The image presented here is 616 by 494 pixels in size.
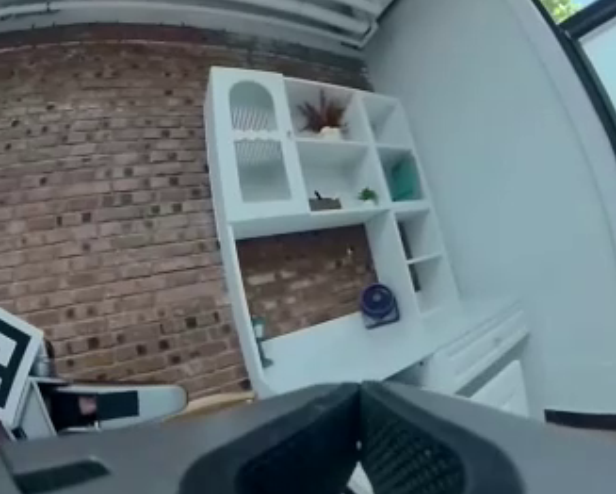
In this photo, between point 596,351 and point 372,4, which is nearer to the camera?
point 596,351

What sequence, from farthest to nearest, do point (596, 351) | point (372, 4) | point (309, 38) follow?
point (309, 38) > point (372, 4) > point (596, 351)

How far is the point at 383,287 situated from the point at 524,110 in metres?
1.033

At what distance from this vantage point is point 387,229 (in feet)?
4.102

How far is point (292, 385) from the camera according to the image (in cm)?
73.8

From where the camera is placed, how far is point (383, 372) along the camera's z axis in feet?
2.137

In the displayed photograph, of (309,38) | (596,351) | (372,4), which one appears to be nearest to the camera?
(596,351)

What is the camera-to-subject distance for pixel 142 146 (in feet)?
3.739

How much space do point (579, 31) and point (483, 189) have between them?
3.265 ft

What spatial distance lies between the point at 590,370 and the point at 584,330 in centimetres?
18.8

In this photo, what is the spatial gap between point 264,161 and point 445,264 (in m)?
0.958

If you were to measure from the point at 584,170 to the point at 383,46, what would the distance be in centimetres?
145.5

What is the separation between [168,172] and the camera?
116.6 cm

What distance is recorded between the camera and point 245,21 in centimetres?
140.5

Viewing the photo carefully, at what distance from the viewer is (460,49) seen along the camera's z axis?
1.139 metres

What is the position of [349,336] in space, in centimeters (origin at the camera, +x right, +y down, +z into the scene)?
(17.0, 38.6, 118.5)

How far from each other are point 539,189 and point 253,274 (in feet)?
4.221

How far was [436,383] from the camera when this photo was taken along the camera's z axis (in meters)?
0.693

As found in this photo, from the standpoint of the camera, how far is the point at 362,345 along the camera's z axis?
38.09 inches

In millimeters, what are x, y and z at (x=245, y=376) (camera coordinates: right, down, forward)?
(-262, 519, 1117)

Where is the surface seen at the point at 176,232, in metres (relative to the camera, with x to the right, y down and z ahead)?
(-0.534, -0.054, 1.133)

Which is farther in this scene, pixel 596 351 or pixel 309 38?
pixel 309 38

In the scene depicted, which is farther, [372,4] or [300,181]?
[372,4]
